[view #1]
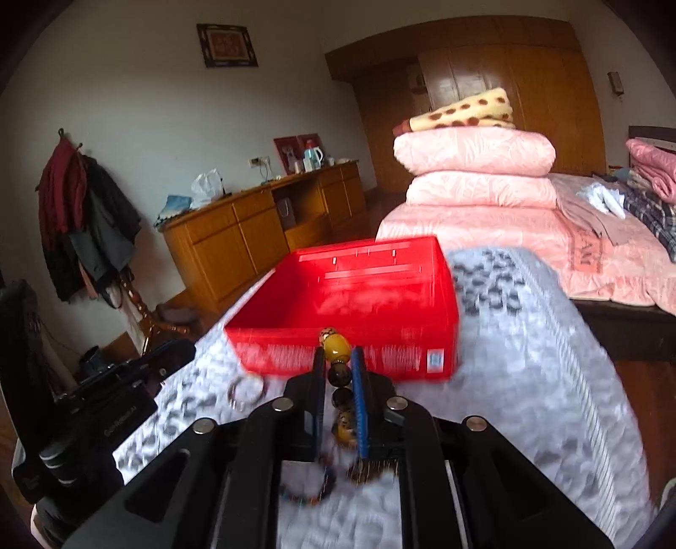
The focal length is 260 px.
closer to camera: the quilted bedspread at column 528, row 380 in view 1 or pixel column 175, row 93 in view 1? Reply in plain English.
The quilted bedspread at column 528, row 380 in view 1 is closest.
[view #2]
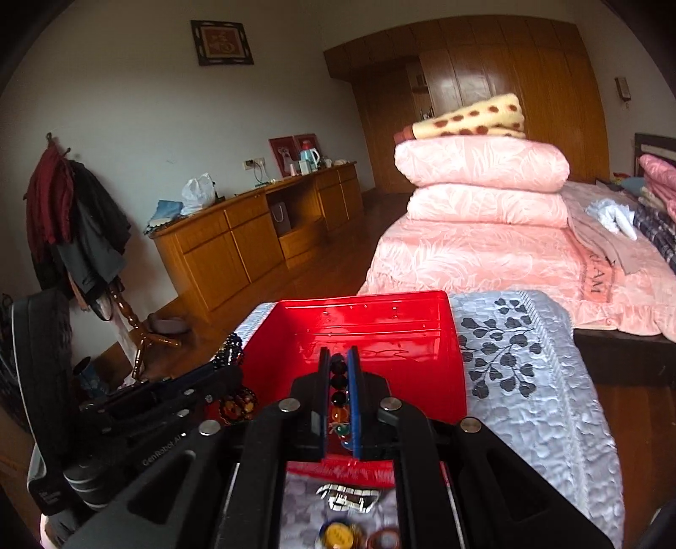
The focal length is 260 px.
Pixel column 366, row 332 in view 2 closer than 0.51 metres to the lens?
yes
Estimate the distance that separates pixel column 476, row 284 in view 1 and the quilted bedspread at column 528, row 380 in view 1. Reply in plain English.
About 0.19 metres, straight-line.
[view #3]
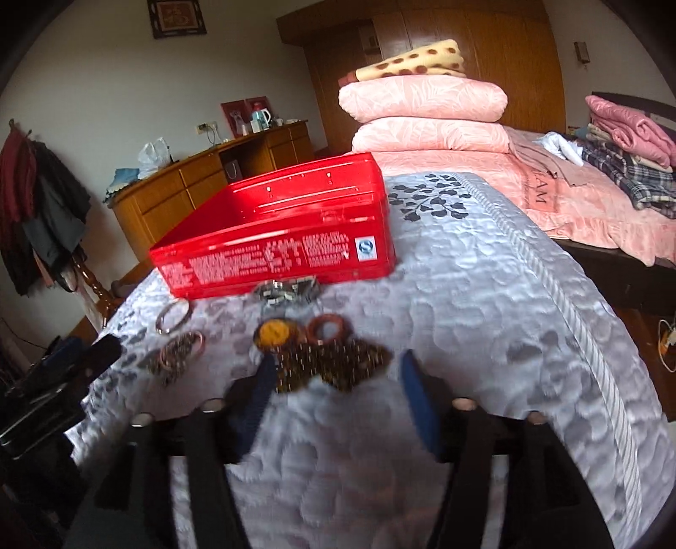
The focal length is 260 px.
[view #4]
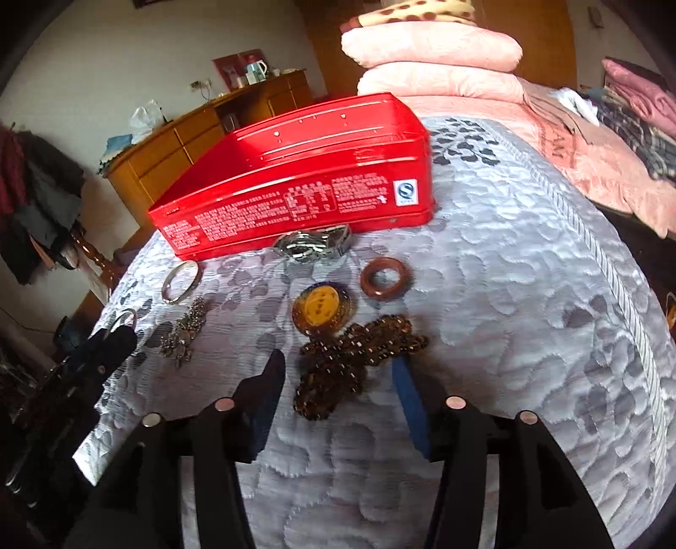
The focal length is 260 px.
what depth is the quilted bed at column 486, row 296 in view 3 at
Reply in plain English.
I'd estimate 0.17 metres.
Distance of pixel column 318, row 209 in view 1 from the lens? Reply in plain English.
It's roughly 2.46 metres from the lens.
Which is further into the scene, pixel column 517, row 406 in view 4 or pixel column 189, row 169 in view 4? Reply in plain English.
Pixel column 189, row 169 in view 4, I'd say.
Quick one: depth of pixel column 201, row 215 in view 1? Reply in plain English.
It's roughly 1.44 metres from the lens.
